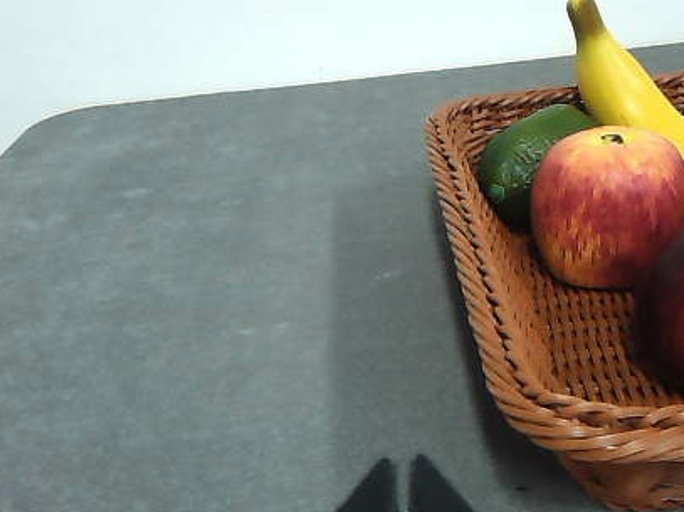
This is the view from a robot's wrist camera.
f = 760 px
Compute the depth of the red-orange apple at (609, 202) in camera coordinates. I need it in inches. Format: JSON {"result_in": 12.4}
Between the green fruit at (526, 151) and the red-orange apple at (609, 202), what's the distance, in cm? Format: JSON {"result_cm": 7.8}
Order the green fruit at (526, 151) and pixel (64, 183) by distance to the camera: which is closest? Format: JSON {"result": "green fruit at (526, 151)"}
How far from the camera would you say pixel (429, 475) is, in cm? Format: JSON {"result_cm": 11.2}
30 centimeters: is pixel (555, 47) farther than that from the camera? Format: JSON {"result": true}
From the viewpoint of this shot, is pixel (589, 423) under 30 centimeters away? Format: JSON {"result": true}
